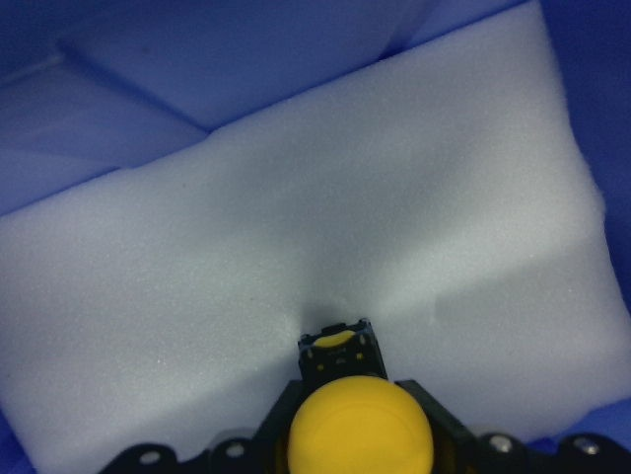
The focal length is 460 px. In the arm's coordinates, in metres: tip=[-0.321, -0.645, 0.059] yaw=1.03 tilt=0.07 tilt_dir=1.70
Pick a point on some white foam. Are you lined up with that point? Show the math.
White foam: pixel (417, 197)
Spot straight below the gripper: (351, 402)
Gap right in the picture ≈ 0.032 m
Gap up in the picture ≈ 0.072 m
Picture right, in the arm's axes = (cos(yaw), sin(yaw)) = (cos(1.03), sin(1.03)) = (0.515, 0.857)
Picture up, in the arm's axes = (-sin(yaw), cos(yaw)) = (-0.857, 0.515)
Move = gap right × picture right + gap up × picture up = 0.032 × (0.515, 0.857) + 0.072 × (-0.857, 0.515) = (-0.045, 0.065) m
Goal = tip + move = (-0.321, -0.645) + (-0.045, 0.065) = (-0.366, -0.580) m
Length of the move = √((-0.045)² + 0.065²) = 0.079 m
Lined up (within 0.02 m)? 0.079 ≥ 0.02, so no
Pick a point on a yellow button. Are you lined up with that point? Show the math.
Yellow button: pixel (360, 425)
Spot straight below the gripper: (351, 402)
Gap right in the picture ≈ -0.003 m
Gap up in the picture ≈ 0.010 m (measured in the arm's xy plane; from this camera angle, the point appears below the landing spot)
Picture right, in the arm's axes = (cos(yaw), sin(yaw)) = (cos(1.03), sin(1.03)) = (0.515, 0.857)
Picture up, in the arm's axes = (-sin(yaw), cos(yaw)) = (-0.857, 0.515)
Move = gap right × picture right + gap up × picture up = -0.003 × (0.515, 0.857) + 0.010 × (-0.857, 0.515) = (-0.010, 0.003) m
Goal = tip + move = (-0.321, -0.645) + (-0.010, 0.003) = (-0.331, -0.642) m
Length of the move = √((-0.010)² + 0.003²) = 0.010 m
Lined up (within 0.02 m)? 0.010 < 0.02, so yes
